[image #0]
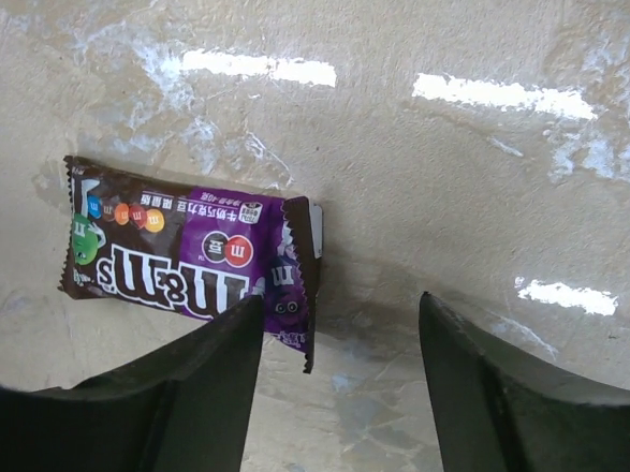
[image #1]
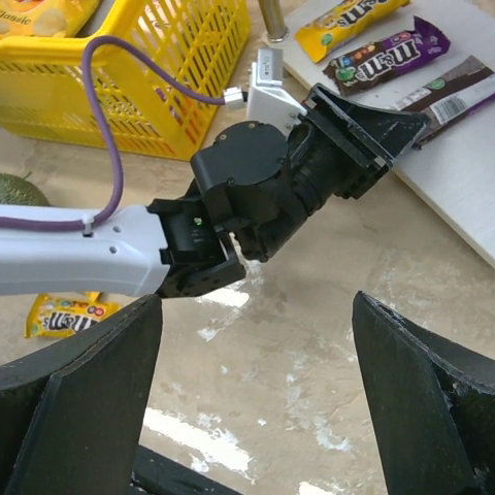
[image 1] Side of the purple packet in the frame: right.
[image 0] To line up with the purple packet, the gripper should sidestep left.
